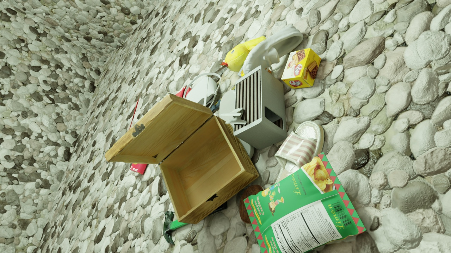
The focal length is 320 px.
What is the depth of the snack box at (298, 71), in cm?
101.8
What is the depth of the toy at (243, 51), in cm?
129.7
